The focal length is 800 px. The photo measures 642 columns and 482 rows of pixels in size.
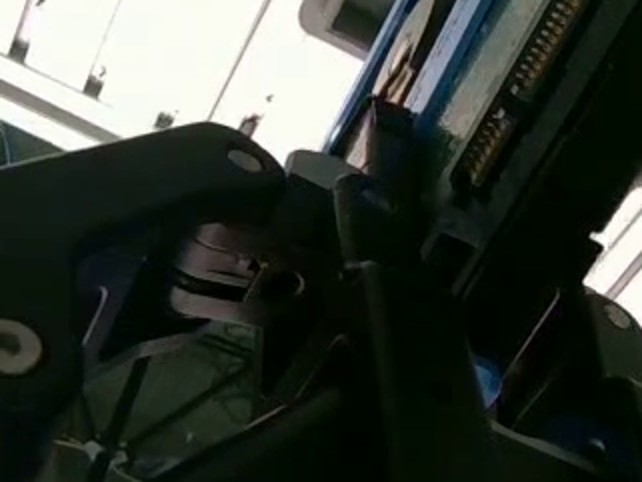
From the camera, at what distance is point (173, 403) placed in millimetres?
1572

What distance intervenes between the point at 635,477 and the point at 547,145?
0.045 meters

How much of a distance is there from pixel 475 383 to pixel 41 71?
1.291ft

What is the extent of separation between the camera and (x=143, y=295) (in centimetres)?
10.5

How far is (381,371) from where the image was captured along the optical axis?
0.266 feet

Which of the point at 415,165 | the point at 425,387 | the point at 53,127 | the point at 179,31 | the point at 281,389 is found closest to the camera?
the point at 425,387

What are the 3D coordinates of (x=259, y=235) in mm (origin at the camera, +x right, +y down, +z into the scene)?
(-8, -1, 112)

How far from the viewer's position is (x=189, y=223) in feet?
0.334

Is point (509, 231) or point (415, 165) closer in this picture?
point (509, 231)

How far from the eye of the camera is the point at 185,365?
5.089ft

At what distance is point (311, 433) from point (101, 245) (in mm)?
31

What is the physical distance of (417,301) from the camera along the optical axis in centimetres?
9.4

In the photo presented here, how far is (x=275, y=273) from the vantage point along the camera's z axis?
0.112 meters

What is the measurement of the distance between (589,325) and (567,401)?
1.2 cm

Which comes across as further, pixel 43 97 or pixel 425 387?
pixel 43 97

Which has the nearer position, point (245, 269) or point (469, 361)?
point (469, 361)

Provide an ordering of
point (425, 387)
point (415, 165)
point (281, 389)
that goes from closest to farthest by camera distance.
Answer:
1. point (425, 387)
2. point (281, 389)
3. point (415, 165)

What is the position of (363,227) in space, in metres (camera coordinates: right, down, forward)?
(0.006, -0.002, 0.109)

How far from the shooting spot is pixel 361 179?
0.121 m

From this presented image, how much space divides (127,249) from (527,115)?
0.057 meters

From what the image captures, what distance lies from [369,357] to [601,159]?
4.7cm

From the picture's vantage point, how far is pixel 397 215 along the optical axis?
11.7 cm

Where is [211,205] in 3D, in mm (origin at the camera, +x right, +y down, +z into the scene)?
(-14, -5, 103)
